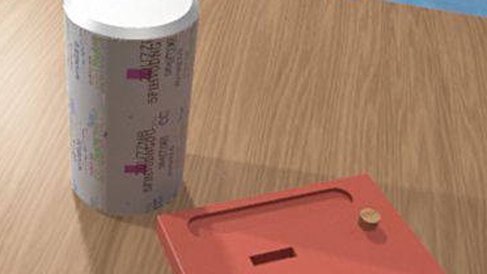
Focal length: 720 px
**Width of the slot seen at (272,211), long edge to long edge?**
17 mm

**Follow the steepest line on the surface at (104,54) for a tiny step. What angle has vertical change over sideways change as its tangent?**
90 degrees

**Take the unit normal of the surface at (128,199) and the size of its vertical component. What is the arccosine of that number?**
90 degrees

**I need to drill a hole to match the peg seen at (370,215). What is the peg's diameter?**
11 mm

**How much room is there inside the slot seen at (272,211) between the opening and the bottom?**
3 mm

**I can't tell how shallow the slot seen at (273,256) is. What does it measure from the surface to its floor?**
8 mm

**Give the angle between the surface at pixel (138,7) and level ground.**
0 degrees

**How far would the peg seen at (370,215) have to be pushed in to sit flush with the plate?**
7 mm

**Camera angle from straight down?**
51 degrees

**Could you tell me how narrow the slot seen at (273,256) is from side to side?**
7 mm

